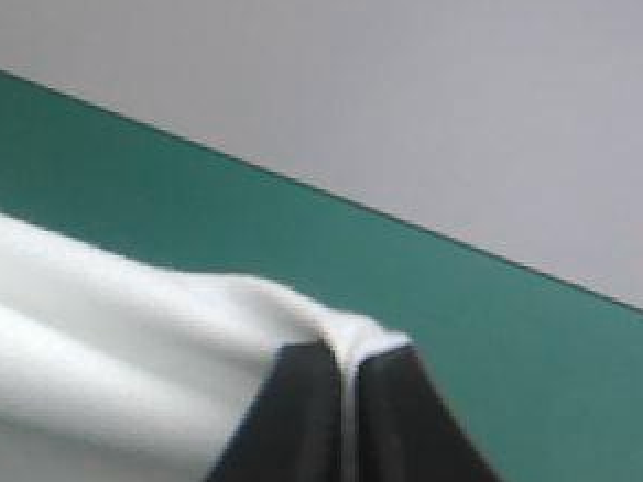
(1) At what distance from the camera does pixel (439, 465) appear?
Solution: Approx. 93 millimetres
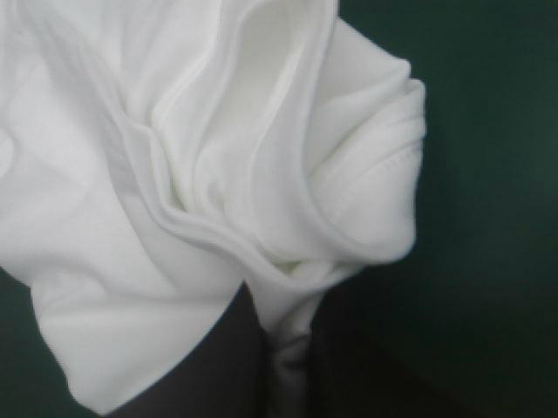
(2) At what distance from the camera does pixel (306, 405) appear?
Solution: Approx. 102 millimetres
